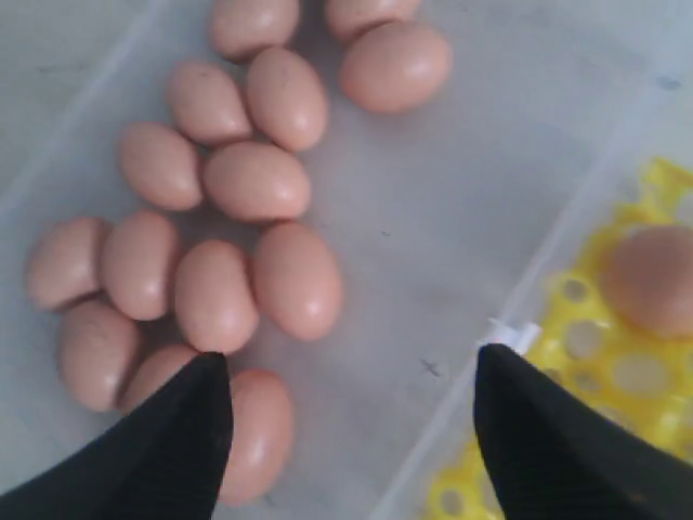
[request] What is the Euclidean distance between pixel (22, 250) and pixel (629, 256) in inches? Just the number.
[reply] 13.2
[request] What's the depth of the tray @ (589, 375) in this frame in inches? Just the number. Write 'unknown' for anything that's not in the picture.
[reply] 8.6
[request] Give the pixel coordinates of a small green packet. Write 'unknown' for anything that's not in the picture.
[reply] unknown
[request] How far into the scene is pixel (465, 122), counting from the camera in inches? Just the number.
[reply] 11.5
